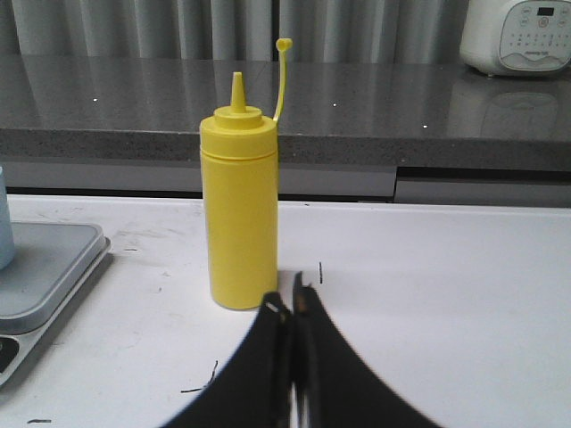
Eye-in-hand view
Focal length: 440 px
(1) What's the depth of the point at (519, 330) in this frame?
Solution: Maybe 37.4 centimetres.
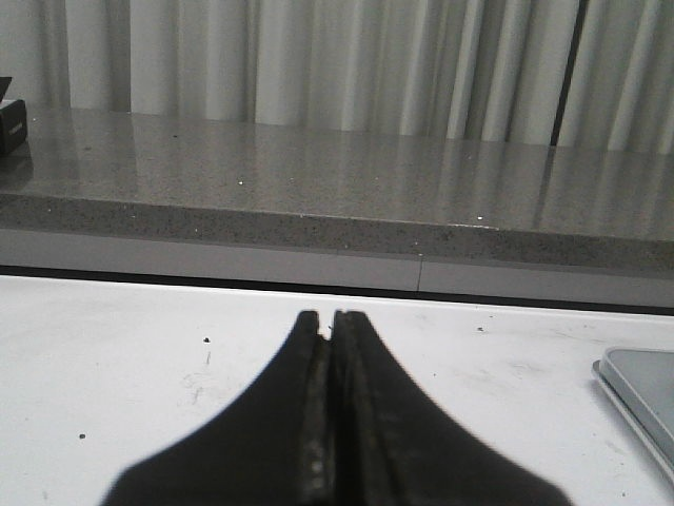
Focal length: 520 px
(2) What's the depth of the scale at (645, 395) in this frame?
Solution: Maybe 39.7 centimetres.
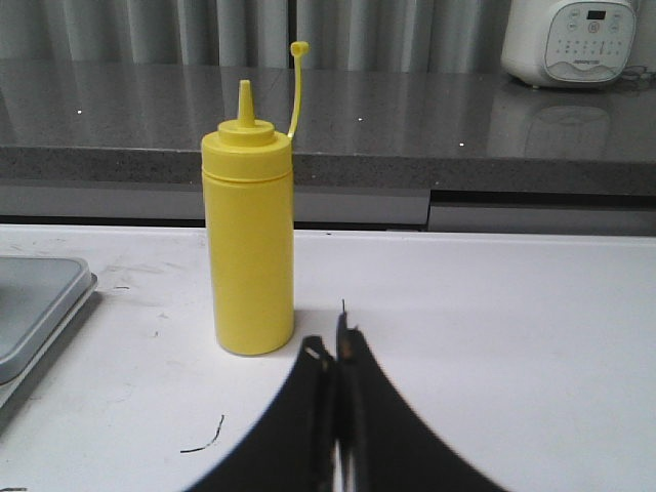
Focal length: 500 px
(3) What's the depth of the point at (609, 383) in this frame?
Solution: Maybe 37.3 centimetres.
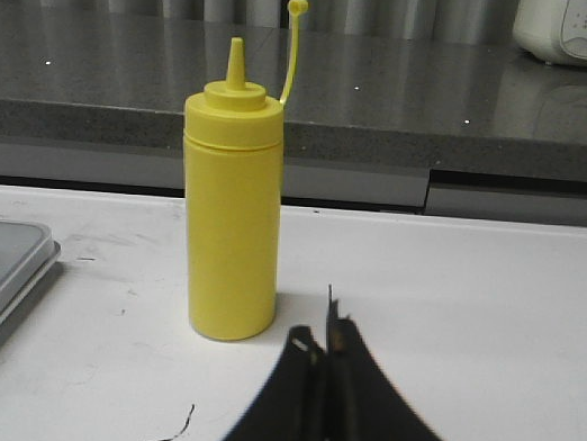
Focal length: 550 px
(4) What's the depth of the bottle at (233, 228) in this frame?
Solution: Maybe 35.2 centimetres.
